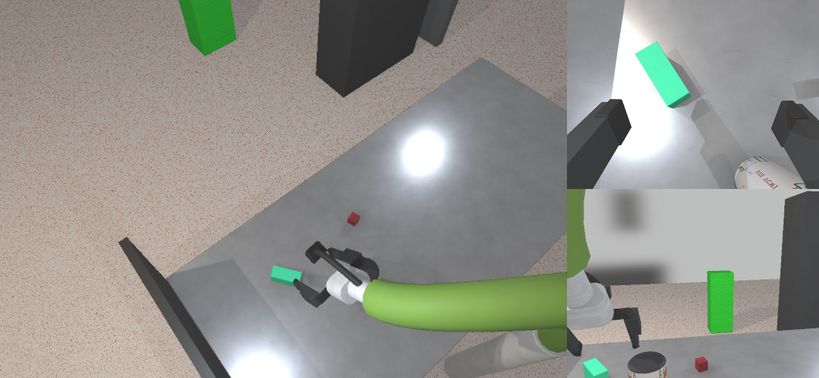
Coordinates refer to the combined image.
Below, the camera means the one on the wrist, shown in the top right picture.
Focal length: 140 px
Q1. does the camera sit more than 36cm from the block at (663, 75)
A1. no

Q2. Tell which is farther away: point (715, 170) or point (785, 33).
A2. Point (785, 33), by depth.

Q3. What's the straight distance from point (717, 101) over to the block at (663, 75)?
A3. About 8.6cm.

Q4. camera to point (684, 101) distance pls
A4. Point (684, 101) sits about 21.2cm away.

